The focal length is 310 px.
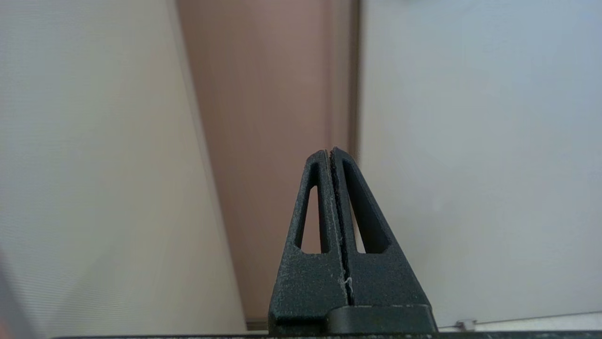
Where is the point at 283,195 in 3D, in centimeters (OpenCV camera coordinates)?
(-3.7, 4.8, 68.2)

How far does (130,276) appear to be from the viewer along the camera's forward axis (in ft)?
1.10

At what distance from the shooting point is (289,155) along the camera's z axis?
634mm

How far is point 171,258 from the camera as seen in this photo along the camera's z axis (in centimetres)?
42.9

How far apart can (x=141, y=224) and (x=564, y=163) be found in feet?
2.43

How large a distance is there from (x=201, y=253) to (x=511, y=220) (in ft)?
2.11

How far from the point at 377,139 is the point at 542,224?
42.9 cm

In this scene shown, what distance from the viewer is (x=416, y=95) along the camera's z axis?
531 mm

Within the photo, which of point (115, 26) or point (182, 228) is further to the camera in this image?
point (182, 228)

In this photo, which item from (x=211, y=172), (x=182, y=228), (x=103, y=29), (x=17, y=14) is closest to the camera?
(x=17, y=14)

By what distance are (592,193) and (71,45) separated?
0.89 m

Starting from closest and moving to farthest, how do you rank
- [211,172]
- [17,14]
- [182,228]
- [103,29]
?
1. [17,14]
2. [103,29]
3. [182,228]
4. [211,172]

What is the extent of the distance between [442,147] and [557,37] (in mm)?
238

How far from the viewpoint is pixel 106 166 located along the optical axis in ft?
1.00

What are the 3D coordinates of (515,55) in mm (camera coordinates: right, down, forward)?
(354, -195, 495)

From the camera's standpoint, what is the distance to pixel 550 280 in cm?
73.3

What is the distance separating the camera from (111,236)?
308mm

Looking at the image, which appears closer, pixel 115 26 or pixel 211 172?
pixel 115 26

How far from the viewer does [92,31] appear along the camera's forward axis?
29.0 cm

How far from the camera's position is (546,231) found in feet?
2.18

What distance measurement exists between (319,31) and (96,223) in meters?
0.43

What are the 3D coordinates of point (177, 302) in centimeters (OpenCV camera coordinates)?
(-17.8, 18.6, 44.2)
